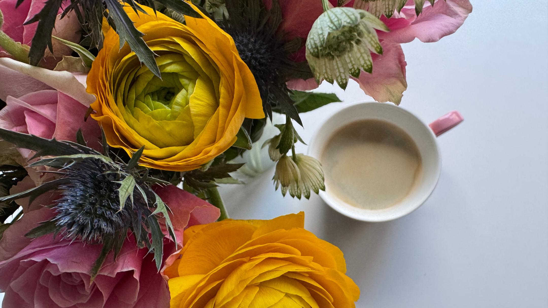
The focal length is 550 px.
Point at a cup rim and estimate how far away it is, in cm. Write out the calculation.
Pixel: (378, 217)
Endpoints: (320, 123), (423, 203)
Apparent span = √((423 − 320)² + (203 − 123)²) = 130 px
Real span ≈ 8.8 cm
Depth = focal length × real span ÷ apparent span = 550 × 8.8 ÷ 130 = 37.2 cm
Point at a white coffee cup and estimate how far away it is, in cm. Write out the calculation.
Pixel: (413, 131)
Endpoints: (310, 155), (461, 121)
Apparent span = √((461 − 310)² + (155 − 121)²) = 155 px
Real span ≈ 10.9 cm
Depth = focal length × real span ÷ apparent span = 550 × 10.9 ÷ 155 = 38.7 cm
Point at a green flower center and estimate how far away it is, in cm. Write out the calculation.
Pixel: (168, 97)
Endpoints: (116, 101), (218, 92)
Apparent span = √((218 − 116)² + (101 − 92)²) = 102 px
Real span ≈ 4.0 cm
Depth = focal length × real span ÷ apparent span = 550 × 4.0 ÷ 102 = 21.6 cm
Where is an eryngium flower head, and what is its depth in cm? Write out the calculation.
Pixel: (92, 203)
Endpoints: (88, 159), (96, 241)
Apparent span = √((96 − 88)² + (241 − 159)²) = 82 px
Real span ≈ 3.3 cm
Depth = focal length × real span ÷ apparent span = 550 × 3.3 ÷ 82 = 22.1 cm
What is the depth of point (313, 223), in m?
0.428
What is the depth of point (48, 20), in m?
0.202
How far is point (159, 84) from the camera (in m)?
0.223
